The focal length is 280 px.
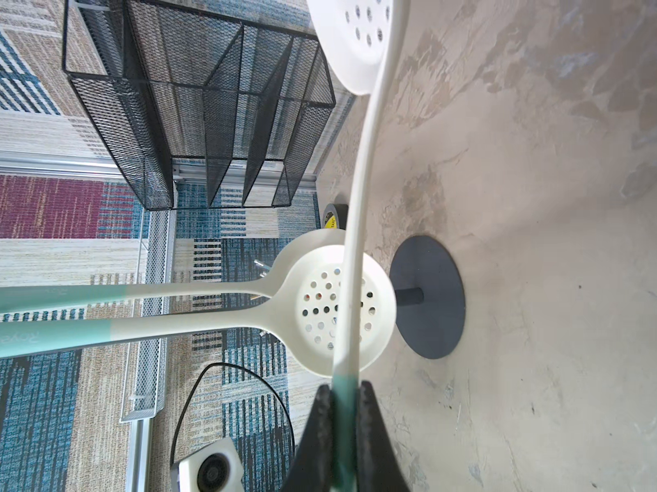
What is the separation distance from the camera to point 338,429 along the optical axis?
0.08 metres

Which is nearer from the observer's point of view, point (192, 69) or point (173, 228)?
point (192, 69)

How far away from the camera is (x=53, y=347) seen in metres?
0.19

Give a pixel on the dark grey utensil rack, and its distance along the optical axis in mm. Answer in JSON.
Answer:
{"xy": [428, 298], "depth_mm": 328}

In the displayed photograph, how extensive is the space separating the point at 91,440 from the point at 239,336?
297 mm

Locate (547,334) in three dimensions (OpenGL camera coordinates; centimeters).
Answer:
(17.0, -6.4, -20.6)

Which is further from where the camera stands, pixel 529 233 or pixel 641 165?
pixel 529 233

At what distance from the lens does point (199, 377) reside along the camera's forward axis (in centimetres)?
57.7

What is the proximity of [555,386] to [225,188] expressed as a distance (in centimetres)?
75.5

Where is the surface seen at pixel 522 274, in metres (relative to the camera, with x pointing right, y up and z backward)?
(0.162, -0.022, -0.223)

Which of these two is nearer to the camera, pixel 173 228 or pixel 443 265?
pixel 443 265

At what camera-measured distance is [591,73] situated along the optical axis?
17.6 cm

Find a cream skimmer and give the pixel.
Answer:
(363, 170)

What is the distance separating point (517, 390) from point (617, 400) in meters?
0.07

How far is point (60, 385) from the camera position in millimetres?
546

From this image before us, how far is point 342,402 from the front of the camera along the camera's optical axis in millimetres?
82

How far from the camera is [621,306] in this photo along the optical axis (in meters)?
0.17

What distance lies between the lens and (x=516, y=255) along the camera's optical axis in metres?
0.23

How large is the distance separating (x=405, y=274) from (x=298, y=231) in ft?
1.53
